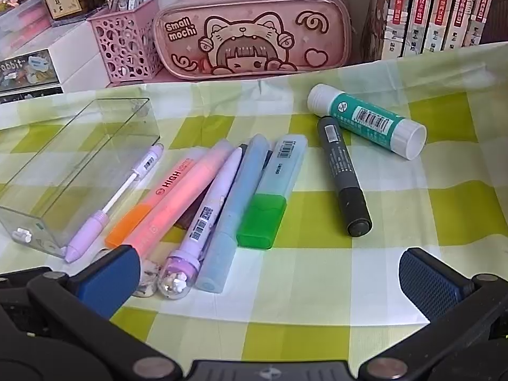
Would moving the green highlighter at (265, 212) a bit to the right, as the camera sees it, bring it sideways closer to the orange highlighter at (131, 219)? No.
If the glue stick at (374, 123) tows the orange highlighter at (131, 219) behind it, which way is the pair heading in the image, left or right? Right.
To bring the glue stick at (374, 123) toward the green highlighter at (265, 212), should the gripper drag it leftward in the image? Yes.
Compared with panning right, does panning the camera left carry less or more chance of the lilac pen at (81, 241) blocking the middle of the view? More.
